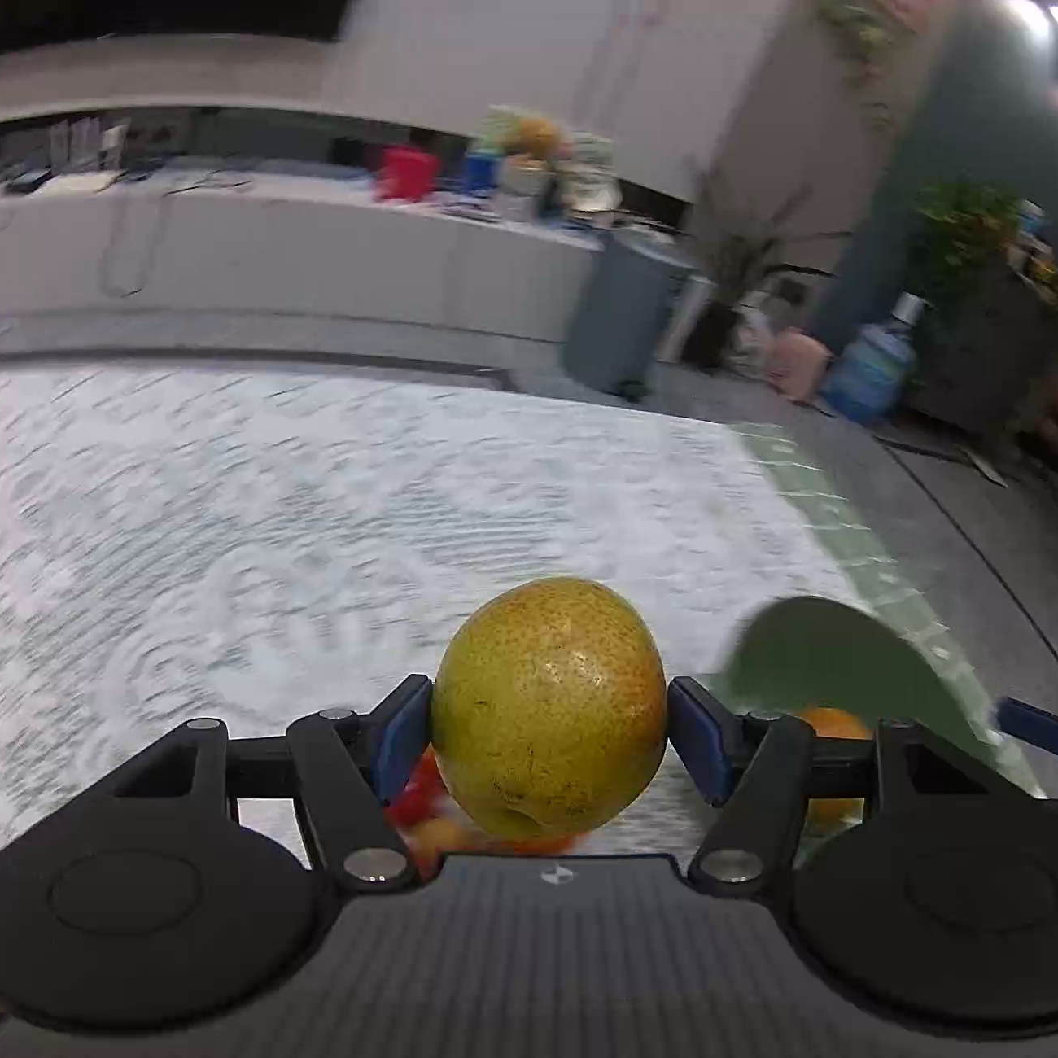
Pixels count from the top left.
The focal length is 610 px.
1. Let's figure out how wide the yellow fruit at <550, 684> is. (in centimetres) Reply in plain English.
Around 5.3 centimetres across.
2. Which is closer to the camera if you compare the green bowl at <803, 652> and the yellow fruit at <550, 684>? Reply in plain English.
The yellow fruit, it seems.
